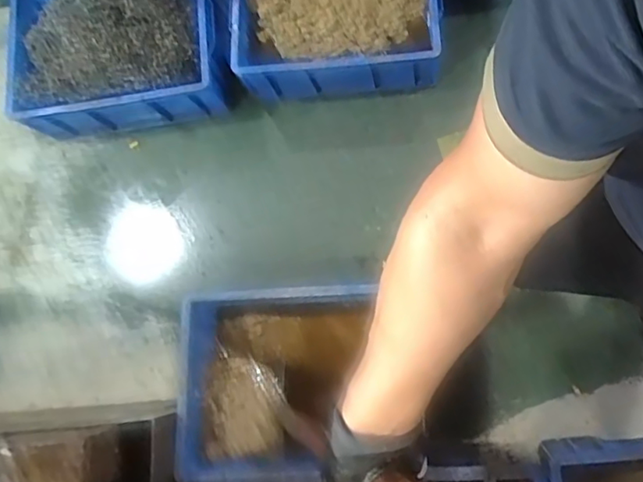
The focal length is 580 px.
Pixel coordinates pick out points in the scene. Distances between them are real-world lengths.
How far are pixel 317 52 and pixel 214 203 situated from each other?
445 millimetres

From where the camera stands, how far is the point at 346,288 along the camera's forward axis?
46.69 inches

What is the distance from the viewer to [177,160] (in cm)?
146.4

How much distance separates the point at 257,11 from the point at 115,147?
486 millimetres

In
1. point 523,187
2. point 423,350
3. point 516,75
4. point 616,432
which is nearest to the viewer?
point 516,75

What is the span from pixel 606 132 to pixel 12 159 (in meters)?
1.506

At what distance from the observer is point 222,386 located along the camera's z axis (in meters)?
1.278

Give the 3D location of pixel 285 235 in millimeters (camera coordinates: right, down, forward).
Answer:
(-79, -17, 1390)

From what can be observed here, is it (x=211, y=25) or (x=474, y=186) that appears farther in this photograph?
(x=211, y=25)

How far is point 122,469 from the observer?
1.153 m

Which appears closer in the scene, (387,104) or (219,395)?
(219,395)

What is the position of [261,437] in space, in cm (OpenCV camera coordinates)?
(-10.8, 36.8, 118.6)

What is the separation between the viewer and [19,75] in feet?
4.319

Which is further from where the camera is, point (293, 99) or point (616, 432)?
point (293, 99)

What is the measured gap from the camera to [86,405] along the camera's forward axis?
1.408 m

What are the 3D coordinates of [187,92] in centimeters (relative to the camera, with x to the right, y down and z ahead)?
(-29.2, -33.2, 128.6)

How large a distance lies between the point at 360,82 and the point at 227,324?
25.23 inches

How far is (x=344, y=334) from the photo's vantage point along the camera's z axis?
1.314 metres

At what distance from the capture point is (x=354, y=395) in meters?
0.483

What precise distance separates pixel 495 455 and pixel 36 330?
1.063 metres

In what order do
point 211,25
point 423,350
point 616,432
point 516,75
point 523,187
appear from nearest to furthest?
point 516,75 < point 523,187 < point 423,350 < point 616,432 < point 211,25

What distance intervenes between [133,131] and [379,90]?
2.038 ft

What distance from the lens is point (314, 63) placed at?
49.16 inches
